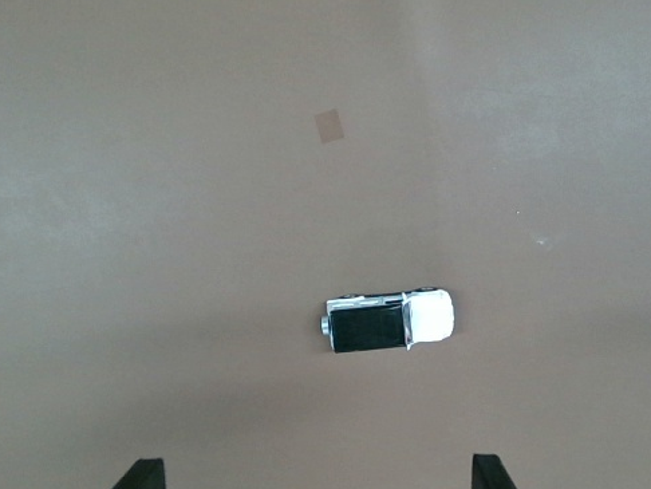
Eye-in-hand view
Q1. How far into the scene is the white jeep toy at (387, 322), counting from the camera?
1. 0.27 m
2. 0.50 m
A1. 2

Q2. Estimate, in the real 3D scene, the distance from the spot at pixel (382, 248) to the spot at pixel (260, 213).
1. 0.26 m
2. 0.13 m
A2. 2

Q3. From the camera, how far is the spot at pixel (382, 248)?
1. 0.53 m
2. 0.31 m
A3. 1

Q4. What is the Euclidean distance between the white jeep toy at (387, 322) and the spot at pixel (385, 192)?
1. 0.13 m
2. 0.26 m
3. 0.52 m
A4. 1

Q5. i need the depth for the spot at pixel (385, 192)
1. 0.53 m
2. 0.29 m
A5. 1

